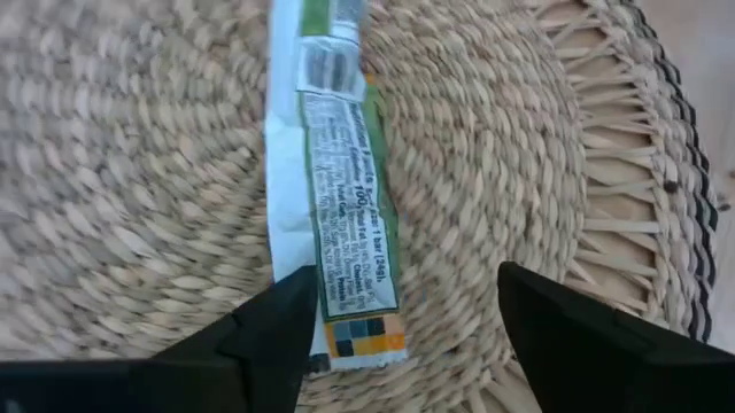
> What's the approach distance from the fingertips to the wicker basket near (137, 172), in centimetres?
3.0
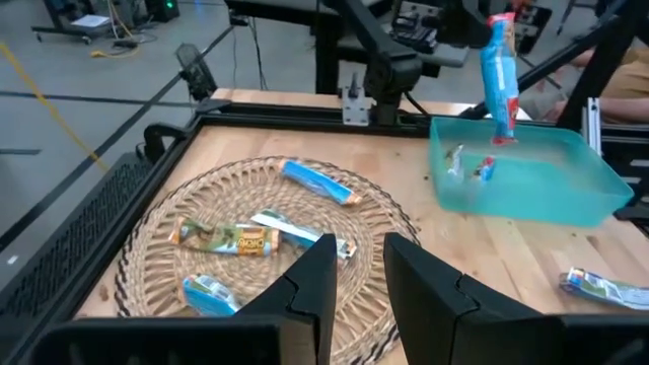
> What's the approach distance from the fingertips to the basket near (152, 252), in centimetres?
25.3
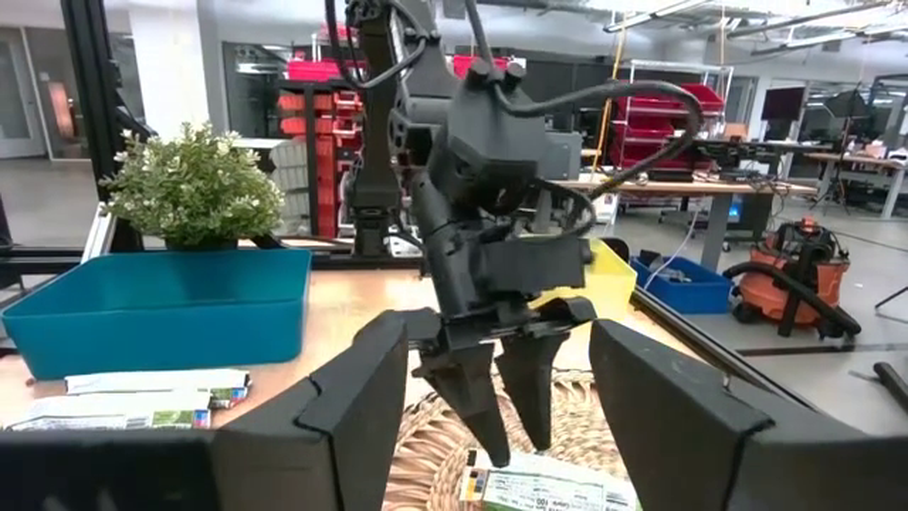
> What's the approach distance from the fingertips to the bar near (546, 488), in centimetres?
11.1
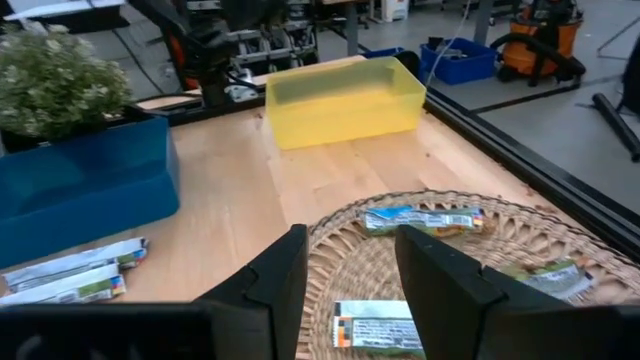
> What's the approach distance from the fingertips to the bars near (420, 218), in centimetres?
20.2
